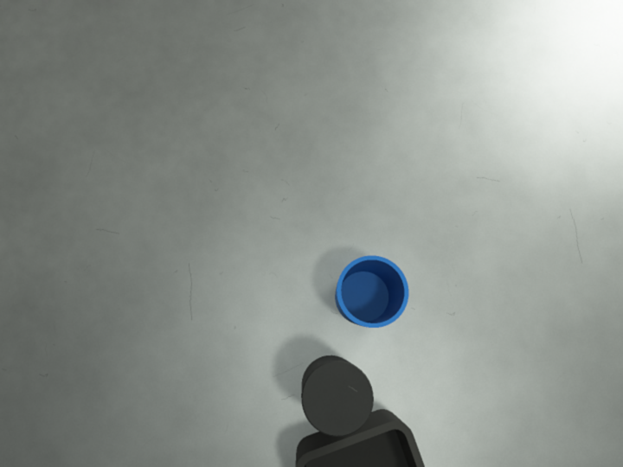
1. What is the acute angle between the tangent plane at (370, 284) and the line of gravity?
About 90 deg.
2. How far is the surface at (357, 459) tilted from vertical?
About 90 deg.
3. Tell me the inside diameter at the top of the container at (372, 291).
About 4.0 cm.
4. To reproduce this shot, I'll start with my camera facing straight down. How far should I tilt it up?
About 12 deg.
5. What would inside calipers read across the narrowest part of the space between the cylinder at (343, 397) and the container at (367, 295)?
About 2.3 cm.
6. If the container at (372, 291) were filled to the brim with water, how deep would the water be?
About 4.5 cm.
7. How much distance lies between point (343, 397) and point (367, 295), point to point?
About 9.0 cm.
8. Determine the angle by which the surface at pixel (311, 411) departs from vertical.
About 90 deg.
